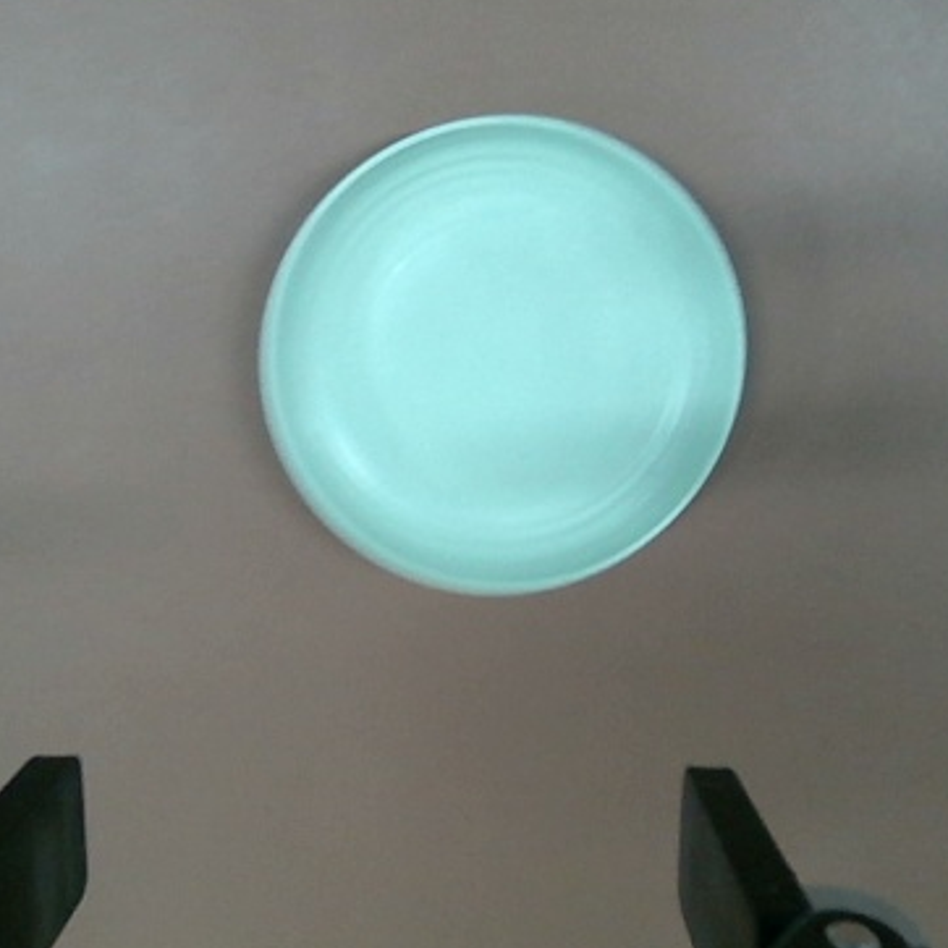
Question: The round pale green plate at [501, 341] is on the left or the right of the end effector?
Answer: Right

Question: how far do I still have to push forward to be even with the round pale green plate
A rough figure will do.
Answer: 11 in

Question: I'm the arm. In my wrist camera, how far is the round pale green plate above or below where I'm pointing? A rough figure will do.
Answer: Up: 3 in

